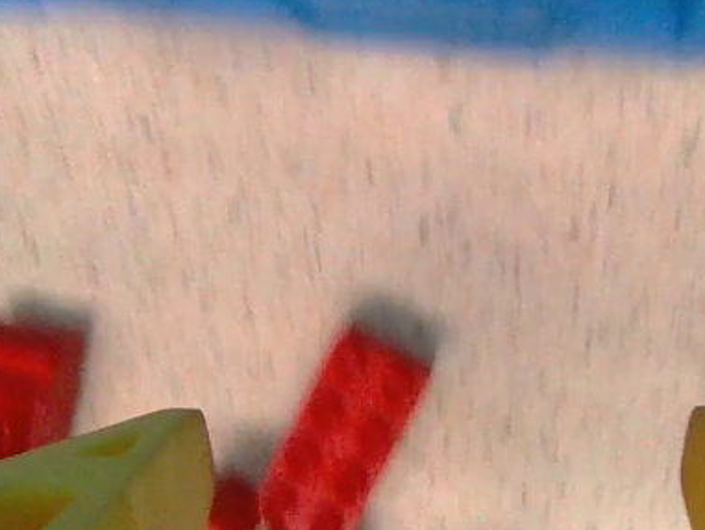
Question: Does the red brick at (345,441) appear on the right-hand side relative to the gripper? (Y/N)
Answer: N

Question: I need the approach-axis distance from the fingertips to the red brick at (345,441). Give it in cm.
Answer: 9.0 cm

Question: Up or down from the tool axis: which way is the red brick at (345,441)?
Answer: down

